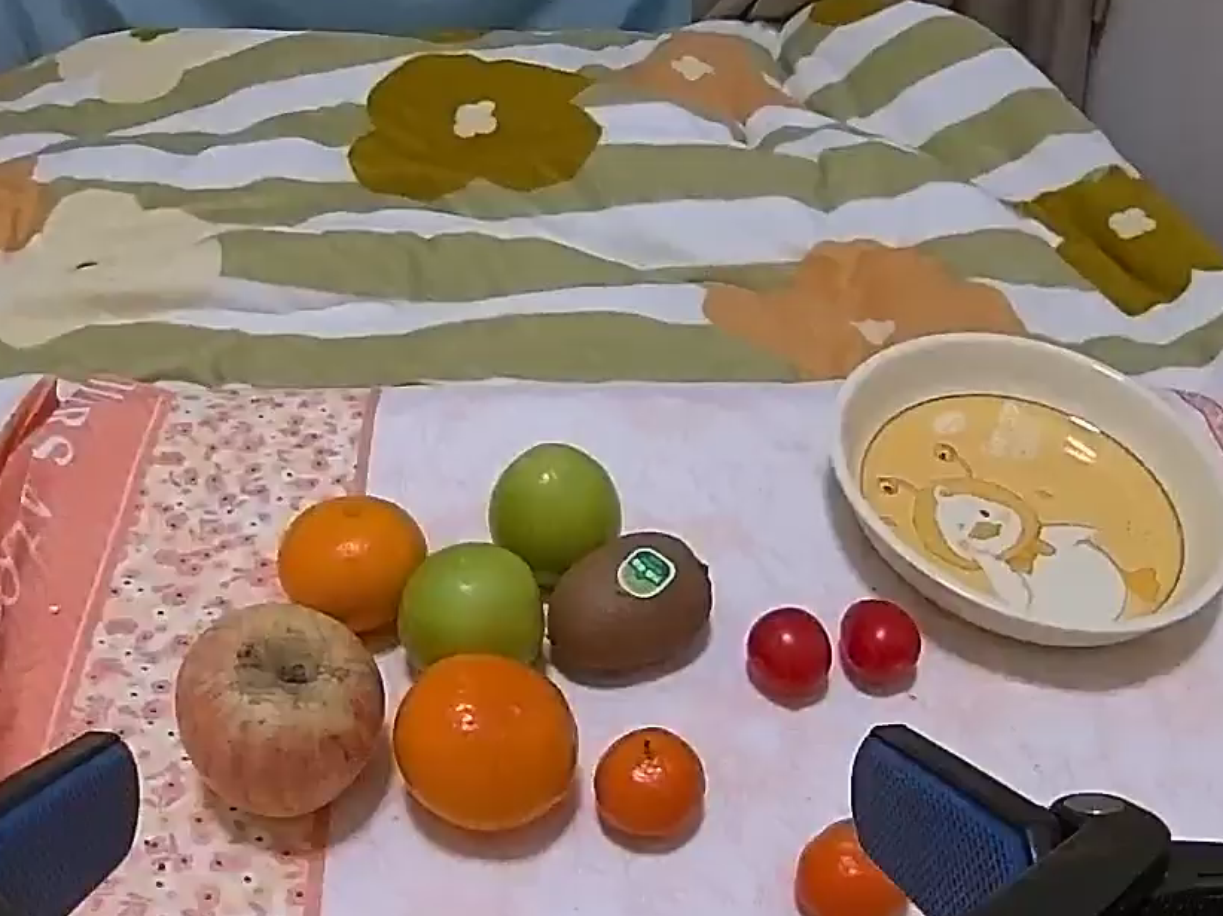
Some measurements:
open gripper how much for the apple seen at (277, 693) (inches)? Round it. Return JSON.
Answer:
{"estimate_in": 3}
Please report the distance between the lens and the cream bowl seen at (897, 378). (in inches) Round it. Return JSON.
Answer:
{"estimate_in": 20}
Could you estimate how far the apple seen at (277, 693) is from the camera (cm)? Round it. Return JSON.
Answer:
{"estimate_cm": 34}
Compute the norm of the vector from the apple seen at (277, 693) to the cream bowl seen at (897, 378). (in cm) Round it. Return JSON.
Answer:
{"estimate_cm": 33}
